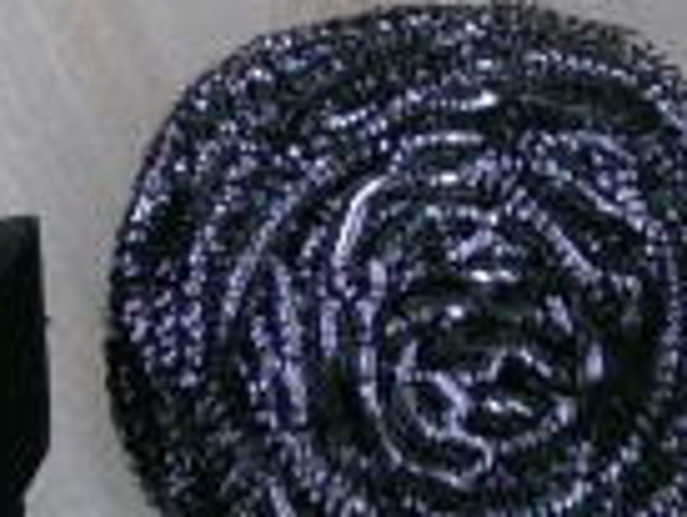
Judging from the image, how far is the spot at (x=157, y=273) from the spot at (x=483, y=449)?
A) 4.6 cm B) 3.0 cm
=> B) 3.0 cm
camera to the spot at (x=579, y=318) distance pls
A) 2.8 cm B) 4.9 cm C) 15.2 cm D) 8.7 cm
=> D) 8.7 cm
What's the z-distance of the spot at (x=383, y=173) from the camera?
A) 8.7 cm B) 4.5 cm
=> A) 8.7 cm
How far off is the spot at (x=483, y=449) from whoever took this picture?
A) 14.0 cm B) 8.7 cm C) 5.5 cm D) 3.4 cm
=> B) 8.7 cm
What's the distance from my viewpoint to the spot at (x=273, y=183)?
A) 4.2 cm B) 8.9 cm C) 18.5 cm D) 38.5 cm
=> B) 8.9 cm
